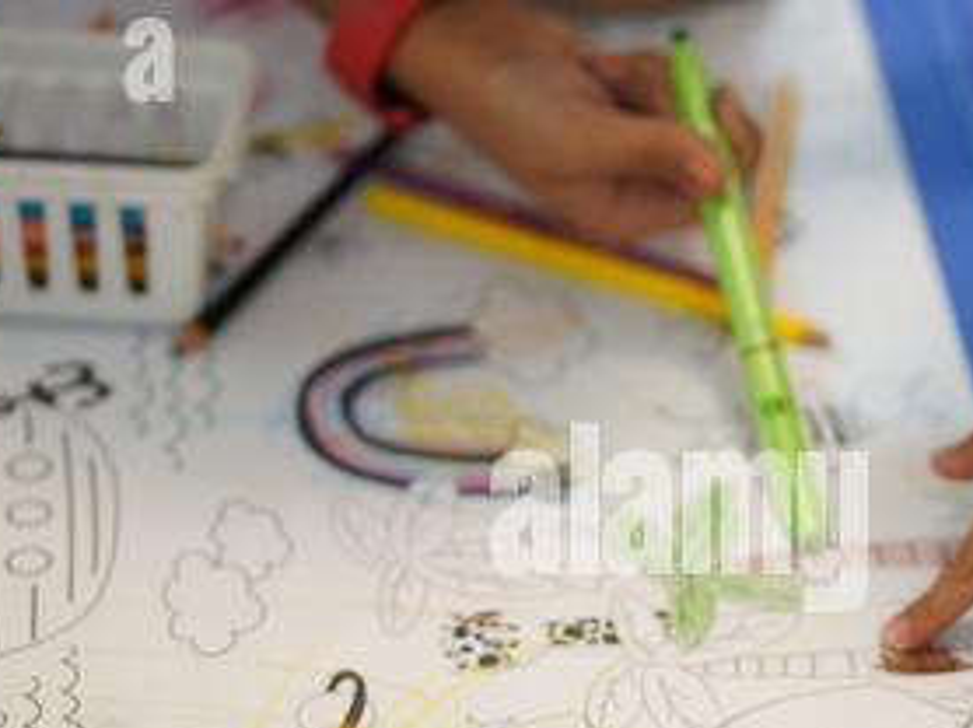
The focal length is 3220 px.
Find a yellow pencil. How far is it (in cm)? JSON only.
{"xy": [568, 257], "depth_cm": 96.3}
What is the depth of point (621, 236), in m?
0.96
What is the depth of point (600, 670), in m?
0.83
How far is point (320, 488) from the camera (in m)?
0.88
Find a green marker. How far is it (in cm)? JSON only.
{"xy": [750, 309], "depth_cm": 92.1}
